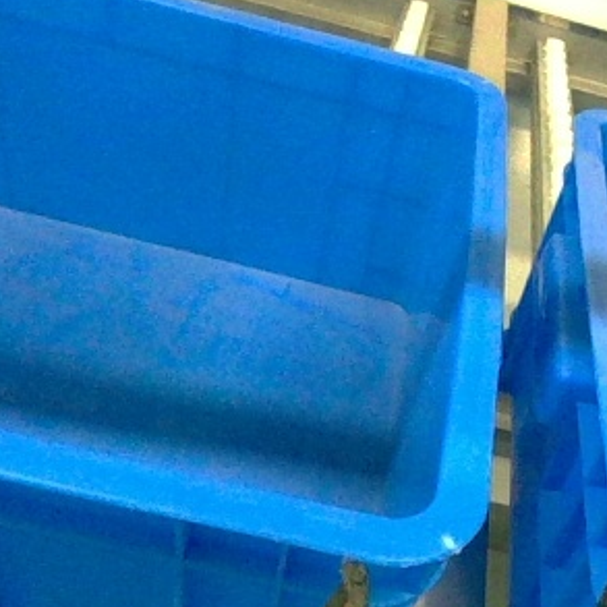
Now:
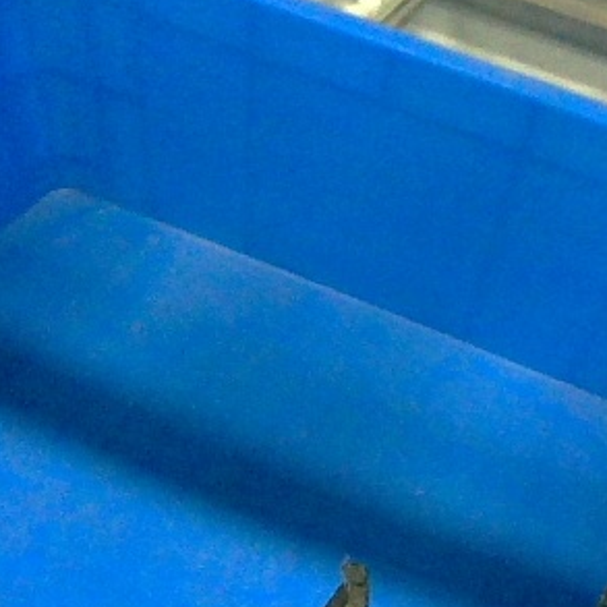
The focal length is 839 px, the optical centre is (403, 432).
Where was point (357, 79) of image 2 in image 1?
[83, 23]
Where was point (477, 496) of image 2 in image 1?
[247, 376]
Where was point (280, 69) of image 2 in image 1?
[12, 20]
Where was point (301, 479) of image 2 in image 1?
[85, 380]
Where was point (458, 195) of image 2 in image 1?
[190, 121]
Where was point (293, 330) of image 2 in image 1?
[63, 265]
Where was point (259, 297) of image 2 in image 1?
[28, 242]
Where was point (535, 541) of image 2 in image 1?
[302, 404]
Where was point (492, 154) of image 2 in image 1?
[210, 78]
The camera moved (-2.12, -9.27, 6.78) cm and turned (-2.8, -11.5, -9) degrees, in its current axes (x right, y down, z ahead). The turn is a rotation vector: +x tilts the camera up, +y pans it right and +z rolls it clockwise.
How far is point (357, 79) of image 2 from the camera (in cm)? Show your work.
Same point in image 1: (83, 23)
Lens distortion: too large to triangulate
Estimated depth ≈ 37.4 cm
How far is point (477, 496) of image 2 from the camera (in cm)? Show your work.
Same point in image 1: (247, 376)
Lens distortion: small
Corrected for the turn = (247, 376) rotated by (2.8, 11.5, 9) degrees = (430, 326)
Parallax in y = 326 − 496 = -170 px
Pixels from centre = 326 − 432 = -106 px
Depth = (focal length × move down − pixels from centre × move ahead) ÷ parallax = (839 × (-9.27) − (-106) × 6.78) ÷ (-170) = (-7777.53 − (-718.68)) ÷ (-170) = -7058.85 ÷ (-170) = 41.5 cm
